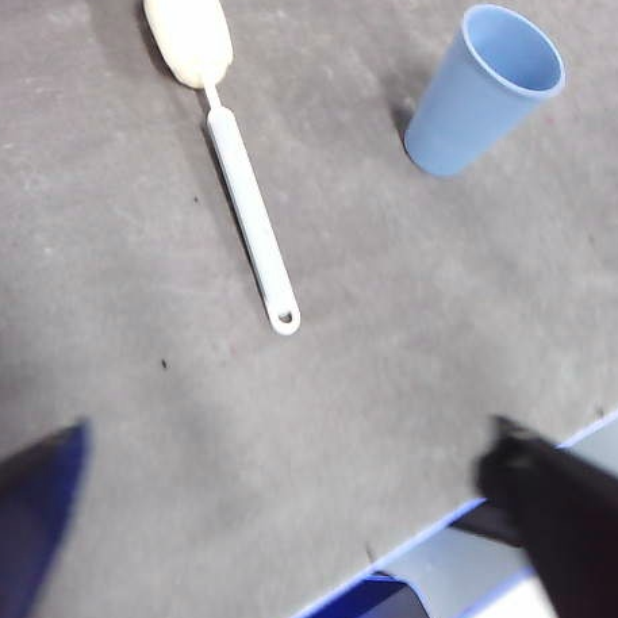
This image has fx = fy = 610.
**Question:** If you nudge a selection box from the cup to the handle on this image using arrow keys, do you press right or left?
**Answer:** Left.

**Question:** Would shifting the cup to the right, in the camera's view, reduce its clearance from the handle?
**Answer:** No.

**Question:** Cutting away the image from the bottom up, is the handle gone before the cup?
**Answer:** Yes.

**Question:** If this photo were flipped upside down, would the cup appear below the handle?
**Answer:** Yes.

